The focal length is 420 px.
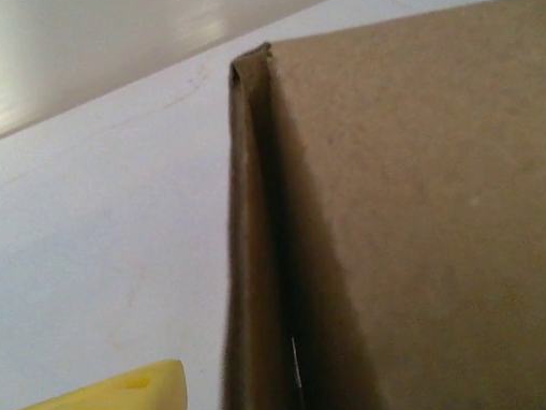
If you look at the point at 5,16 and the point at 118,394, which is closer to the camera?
the point at 118,394

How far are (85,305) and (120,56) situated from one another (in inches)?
10.45

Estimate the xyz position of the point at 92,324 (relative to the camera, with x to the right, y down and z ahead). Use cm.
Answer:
(-9.4, 6.2, 21.3)

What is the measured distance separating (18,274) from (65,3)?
235 millimetres

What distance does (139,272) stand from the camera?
235 millimetres

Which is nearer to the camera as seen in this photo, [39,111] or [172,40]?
[39,111]

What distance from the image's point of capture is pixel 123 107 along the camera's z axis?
36.6 cm

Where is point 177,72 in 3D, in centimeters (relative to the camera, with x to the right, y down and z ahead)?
(-9.0, -12.5, 40.0)

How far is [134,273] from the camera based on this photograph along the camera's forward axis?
0.235m

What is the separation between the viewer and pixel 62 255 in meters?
0.251

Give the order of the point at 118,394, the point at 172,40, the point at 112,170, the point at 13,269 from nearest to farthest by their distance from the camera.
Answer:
the point at 118,394 → the point at 13,269 → the point at 112,170 → the point at 172,40

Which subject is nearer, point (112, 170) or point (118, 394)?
point (118, 394)

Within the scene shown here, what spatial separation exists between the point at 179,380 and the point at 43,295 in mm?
183

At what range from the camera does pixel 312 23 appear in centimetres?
43.8

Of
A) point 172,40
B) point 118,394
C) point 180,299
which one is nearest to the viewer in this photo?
point 118,394

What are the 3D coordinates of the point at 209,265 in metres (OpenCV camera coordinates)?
(-0.035, 0.034, 0.232)

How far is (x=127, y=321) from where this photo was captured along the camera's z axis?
21.3 centimetres

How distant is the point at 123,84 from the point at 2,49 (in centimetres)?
10.4

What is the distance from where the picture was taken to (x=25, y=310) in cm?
22.5

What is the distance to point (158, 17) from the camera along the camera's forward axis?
401mm

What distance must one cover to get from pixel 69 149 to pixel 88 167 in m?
0.036

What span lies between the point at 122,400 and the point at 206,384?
122 millimetres

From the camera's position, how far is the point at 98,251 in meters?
0.250
